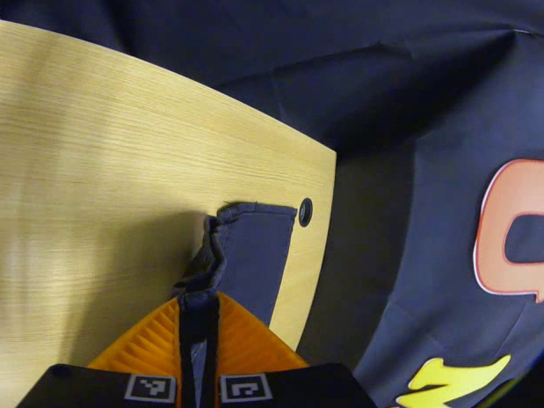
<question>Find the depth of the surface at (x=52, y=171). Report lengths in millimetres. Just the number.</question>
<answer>166</answer>
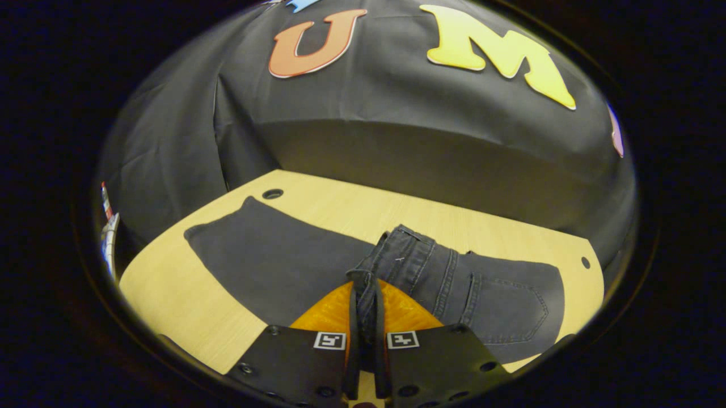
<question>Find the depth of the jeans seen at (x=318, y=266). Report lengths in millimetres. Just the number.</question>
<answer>221</answer>
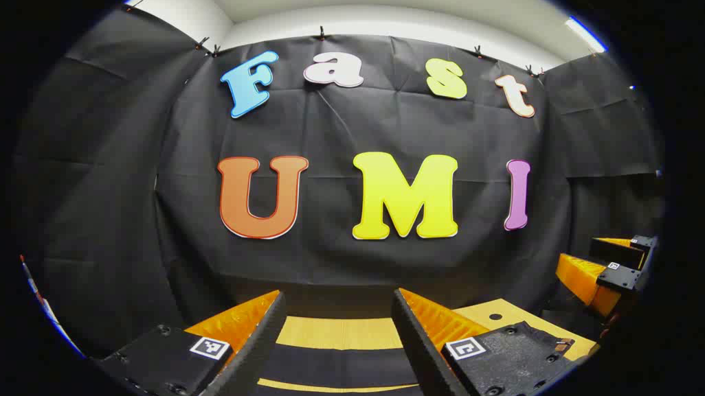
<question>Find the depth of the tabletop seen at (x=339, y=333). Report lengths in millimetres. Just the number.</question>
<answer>587</answer>
